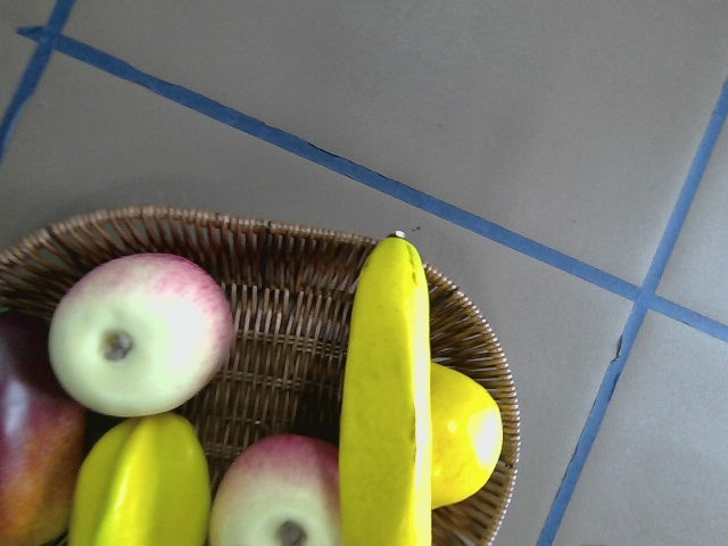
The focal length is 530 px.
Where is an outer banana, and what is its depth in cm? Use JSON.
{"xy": [385, 443], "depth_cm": 21.7}
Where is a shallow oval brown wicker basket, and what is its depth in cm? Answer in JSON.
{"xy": [287, 275], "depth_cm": 30.0}
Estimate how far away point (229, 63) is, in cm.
31.4
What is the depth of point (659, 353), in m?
0.350
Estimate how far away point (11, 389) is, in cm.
24.0
